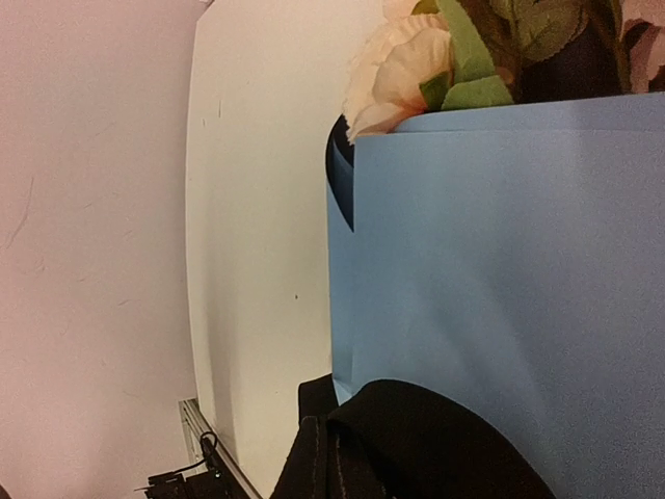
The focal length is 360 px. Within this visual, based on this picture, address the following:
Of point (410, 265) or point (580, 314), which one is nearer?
point (580, 314)

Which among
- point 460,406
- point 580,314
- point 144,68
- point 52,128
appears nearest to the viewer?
point 580,314

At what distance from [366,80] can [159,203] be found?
1.699 ft

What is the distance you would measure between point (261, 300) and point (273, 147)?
5.81 inches

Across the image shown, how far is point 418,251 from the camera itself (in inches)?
4.30

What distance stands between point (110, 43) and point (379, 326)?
0.60 metres

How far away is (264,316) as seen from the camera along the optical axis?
0.34 m

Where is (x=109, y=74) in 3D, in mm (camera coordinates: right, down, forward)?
(-344, -281, 453)

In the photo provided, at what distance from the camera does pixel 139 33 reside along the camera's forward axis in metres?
0.47

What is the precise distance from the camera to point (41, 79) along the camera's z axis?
1.265ft

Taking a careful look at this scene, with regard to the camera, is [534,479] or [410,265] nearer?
[534,479]

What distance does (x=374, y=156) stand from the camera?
12.1cm

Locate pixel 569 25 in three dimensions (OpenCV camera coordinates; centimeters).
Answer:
(8.5, -7.8, 8.7)

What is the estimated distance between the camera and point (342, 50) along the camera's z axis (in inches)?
8.70

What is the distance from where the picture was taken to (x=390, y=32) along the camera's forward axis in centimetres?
10.8

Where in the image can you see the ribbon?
(416, 447)

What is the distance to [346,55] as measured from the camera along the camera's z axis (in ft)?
0.72

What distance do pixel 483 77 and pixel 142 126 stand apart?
1.845 ft

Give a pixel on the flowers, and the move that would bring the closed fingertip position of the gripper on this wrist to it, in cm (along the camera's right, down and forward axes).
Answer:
[400,73], offset (2.3, -11.0, 1.3)
